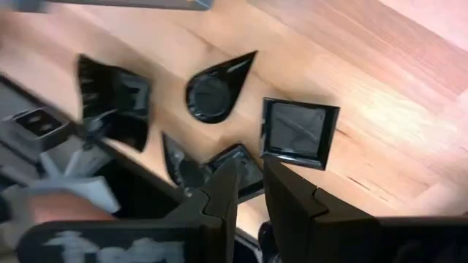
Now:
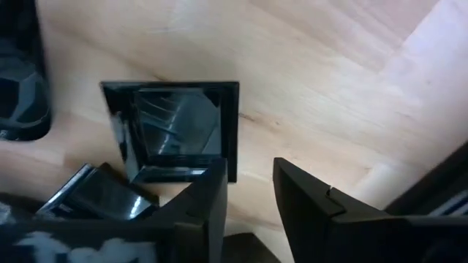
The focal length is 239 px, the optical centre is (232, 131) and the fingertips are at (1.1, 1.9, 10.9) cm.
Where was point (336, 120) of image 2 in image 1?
[403, 142]
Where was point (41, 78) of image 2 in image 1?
[229, 91]
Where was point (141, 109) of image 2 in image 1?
[276, 115]
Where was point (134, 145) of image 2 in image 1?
[266, 137]
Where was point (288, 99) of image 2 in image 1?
[368, 123]
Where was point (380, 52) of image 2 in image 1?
[439, 100]
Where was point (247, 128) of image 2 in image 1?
[338, 138]
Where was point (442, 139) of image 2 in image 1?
out of view
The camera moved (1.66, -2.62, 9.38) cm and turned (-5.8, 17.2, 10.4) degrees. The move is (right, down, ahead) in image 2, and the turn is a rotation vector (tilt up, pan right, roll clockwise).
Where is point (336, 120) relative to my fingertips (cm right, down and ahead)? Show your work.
Match in image 1: (403, 142)
Lens distortion: small, but the point shifts too little to triangulate reliably
Depth by eye ≈ 13.6 cm
Right of the camera = (x − centre x) × depth / focal length = (336 − 232) × 13.6 / 239 = 5.9 cm
Down from the camera = (y − centre y) × depth / focal length = (120 − 131) × 13.6 / 239 = -0.6 cm
From the fingertips = (right, down, depth) − fingertips = (5.9, -0.6, 13.6) − (1.1, 1.9, 10.9) = (4.8, -2.5, 2.7) cm
If I closed now, would that point be between the fingertips? no
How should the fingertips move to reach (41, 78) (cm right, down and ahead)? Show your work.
Match in image 1: (229, 91)
Lens distortion: small
Corrected for the turn = (229, 91) rotated by (5.8, -17.2, -10.4) degrees = (144, 71)
Parallax in x = 144 − 41 = 103 px
Pixels from centre = 144 − 232 = -88 px
Depth = (focal length × move right − pixels from centre × move ahead) / parallax = (239 × 1.66 − (-88) × 9.38) / 103 = (396.74 − (-825.44)) / 103 = 1222.18 / 103 = 11.9 cm
Right of the camera ≈ -9.7 cm
Down from the camera ≈ -2.6 cm
From the fingertips = (right, down, depth) − fingertips = (-9.7, -2.6, 11.9) − (1.1, 1.9, 10.9) = (-10.8, -4.5, 1.0) cm
If I closed now, would that point be between the fingertips? no
